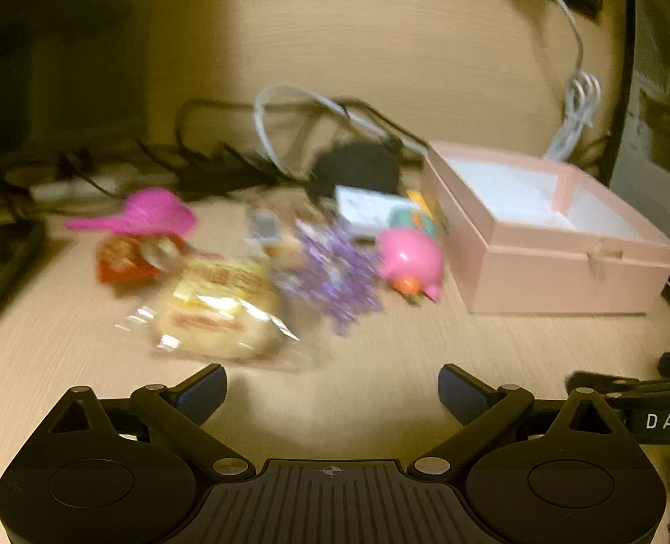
Query: please estimate depth for the red snack packet at (124, 261)
A) 10 centimeters B) 21 centimeters
Result: B
Query: Need depth of the wrapped bun at (220, 316) from the camera.
A) 17 centimeters B) 55 centimeters C) 100 centimeters D) 30 centimeters
Result: A
Query: Checking: how far is point (179, 49) from my camera right now?
A) 34 centimeters B) 21 centimeters C) 55 centimeters
Result: A
Query: Which one's further back, point (333, 111) or the pink pig toy at (410, 259)?
A) point (333, 111) B) the pink pig toy at (410, 259)
Result: A
Query: farther from camera: point (239, 378) or the small white box at (371, 209)?
A) the small white box at (371, 209) B) point (239, 378)
Result: A
Query: Could you check if point (344, 132) is closer to the camera than 18 centimeters?
A) No B) Yes
Result: A
Query: Between point (439, 128) and the pink pig toy at (410, 259), what's the distance?
A) 12 centimeters B) 27 centimeters C) 59 centimeters
Result: B
